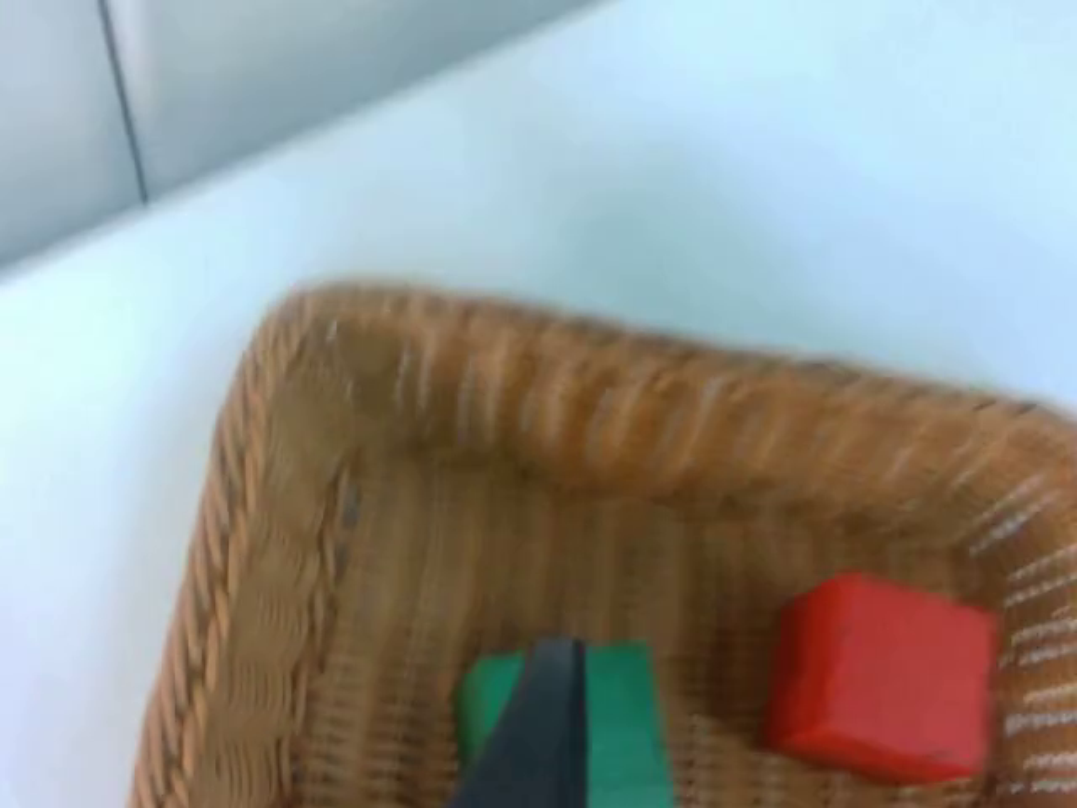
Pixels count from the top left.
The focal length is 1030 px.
To keep a tool well away from the red cube at column 880, row 697, on which side of the green cube at column 626, row 753 should it wait, left or right in the image?
(A) left (B) right
A
Were the green cube at column 626, row 753 swapped with the red cube at column 880, row 697, would the green cube at column 626, row 753 move toward the right side of the frame?
(A) yes (B) no
A
